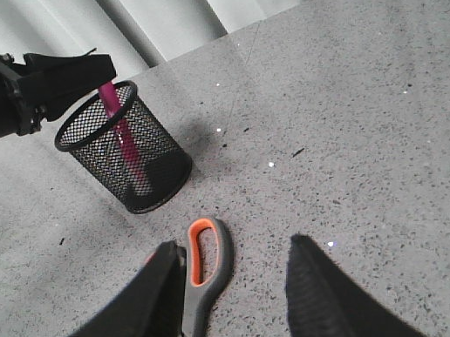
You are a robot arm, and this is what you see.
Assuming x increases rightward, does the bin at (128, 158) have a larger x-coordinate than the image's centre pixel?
No

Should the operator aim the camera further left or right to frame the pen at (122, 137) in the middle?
Left

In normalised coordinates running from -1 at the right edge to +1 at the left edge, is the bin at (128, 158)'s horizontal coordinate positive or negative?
Positive

